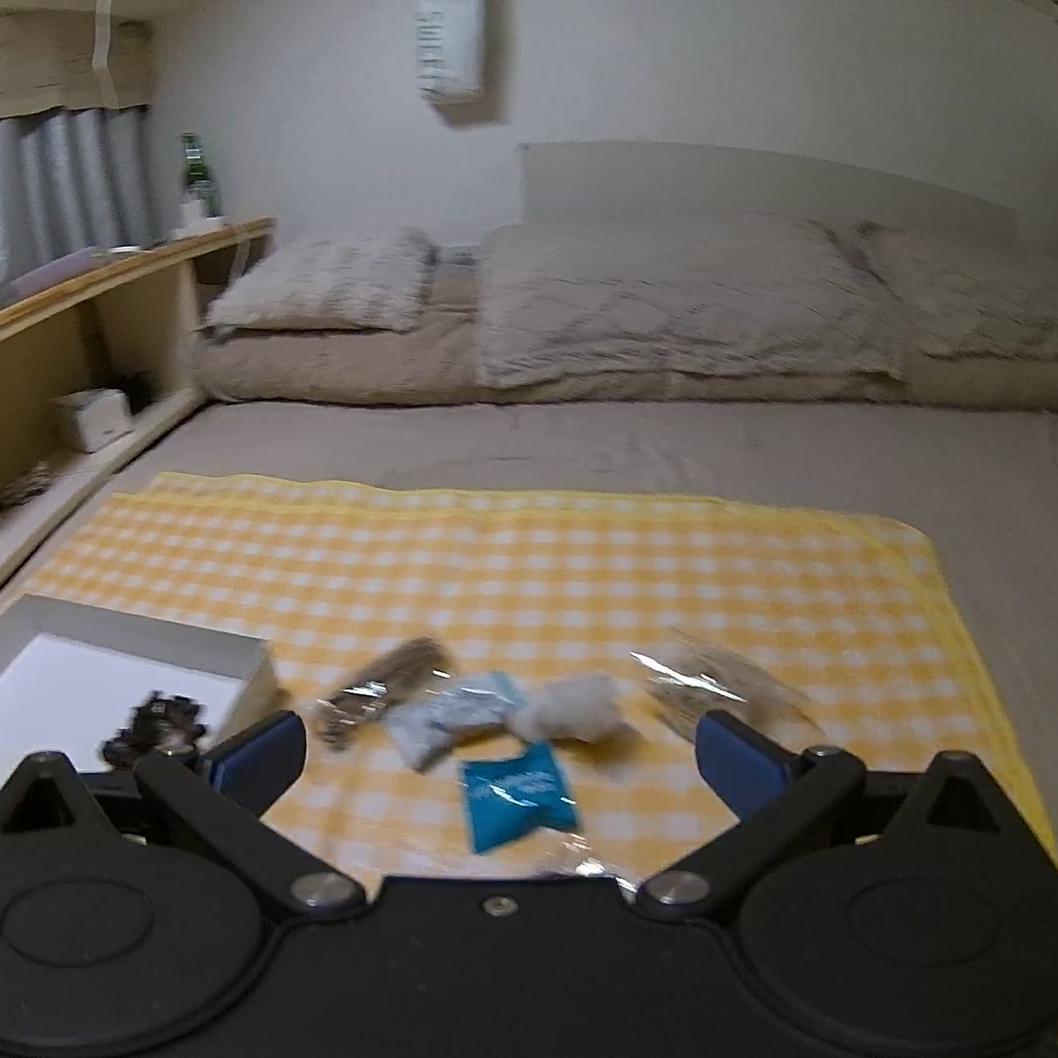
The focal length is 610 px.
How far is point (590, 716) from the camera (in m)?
0.364
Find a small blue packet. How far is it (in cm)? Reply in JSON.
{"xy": [522, 795], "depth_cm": 34.5}
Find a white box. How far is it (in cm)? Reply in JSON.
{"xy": [92, 417], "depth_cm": 78.0}
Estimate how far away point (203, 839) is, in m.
0.063
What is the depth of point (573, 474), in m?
0.701
